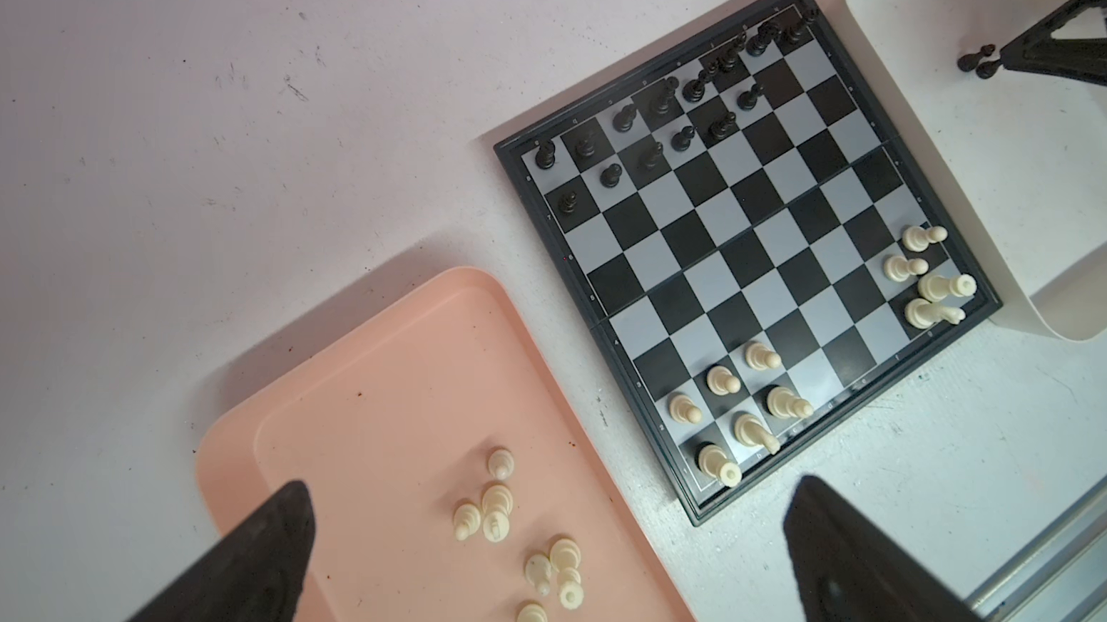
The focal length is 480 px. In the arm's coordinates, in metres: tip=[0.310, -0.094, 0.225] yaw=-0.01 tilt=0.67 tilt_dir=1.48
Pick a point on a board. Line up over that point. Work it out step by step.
Board: pixel (735, 244)
Going straight down, the gripper lands at: (521, 399)
Error right in the image ≈ 0.138 m
Error up in the image ≈ 0.089 m
Image right, in the arm's axes = (cos(yaw), sin(yaw)) = (cos(-0.01), sin(-0.01)) = (1.000, -0.010)
Image up, in the arm's axes = (-sin(yaw), cos(yaw)) = (0.010, 1.000)
Move = error right * image right + error up * image up = 0.138 * (1.000, -0.010) + 0.089 * (0.010, 1.000) = (0.139, 0.088) m
New position = tip + move = (0.310, -0.094) + (0.139, 0.088) = (0.449, -0.006) m
Length of the move = sqrt(0.139^2 + 0.088^2) = 0.165 m
Lined up before the move (within 0.02 m)? 0.165 >= 0.02, so no
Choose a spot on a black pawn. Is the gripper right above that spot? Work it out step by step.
Black pawn: pixel (968, 60)
Going straight down, the gripper lands at: (521, 399)
Error right in the image ≈ 0.333 m
Error up in the image ≈ 0.221 m
Image right, in the arm's axes = (cos(yaw), sin(yaw)) = (cos(-0.01), sin(-0.01)) = (1.000, -0.010)
Image up, in the arm's axes = (-sin(yaw), cos(yaw)) = (0.010, 1.000)
Move = error right * image right + error up * image up = 0.333 * (1.000, -0.010) + 0.221 * (0.010, 1.000) = (0.335, 0.218) m
New position = tip + move = (0.310, -0.094) + (0.335, 0.218) = (0.645, 0.124) m
Length of the move = sqrt(0.335^2 + 0.218^2) = 0.400 m
Lined up (within 0.02 m)? 0.400 >= 0.02, so no
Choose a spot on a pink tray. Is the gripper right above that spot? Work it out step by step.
Pink tray: pixel (383, 422)
Going straight down, the gripper lands at: (521, 399)
Error right in the image ≈ -0.085 m
Error up in the image ≈ -0.012 m
Image right, in the arm's axes = (cos(yaw), sin(yaw)) = (cos(-0.01), sin(-0.01)) = (1.000, -0.010)
Image up, in the arm's axes = (-sin(yaw), cos(yaw)) = (0.010, 1.000)
Move = error right * image right + error up * image up = -0.085 * (1.000, -0.010) + (-0.012) * (0.010, 1.000) = (-0.085, -0.011) m
New position = tip + move = (0.310, -0.094) + (-0.085, -0.011) = (0.225, -0.105) m
Length of the move = sqrt((-0.085)^2 + (-0.011)^2) = 0.086 m
Lined up (within 0.02 m)? 0.086 >= 0.02, so no
